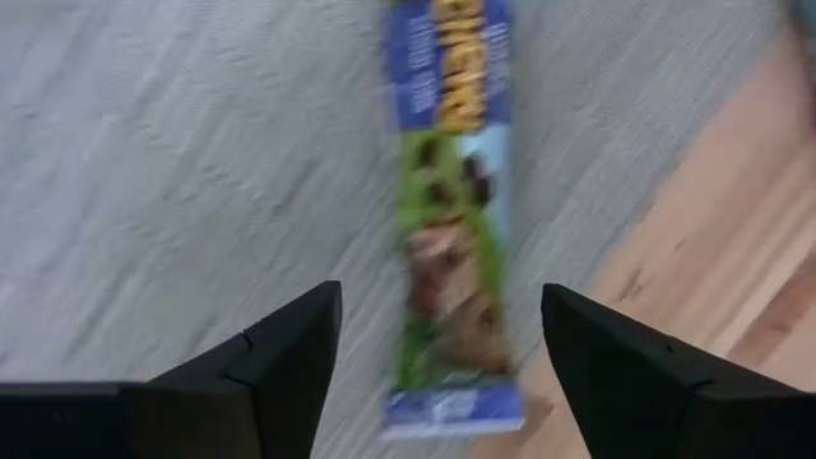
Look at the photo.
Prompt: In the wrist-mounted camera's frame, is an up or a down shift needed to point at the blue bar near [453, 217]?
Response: up

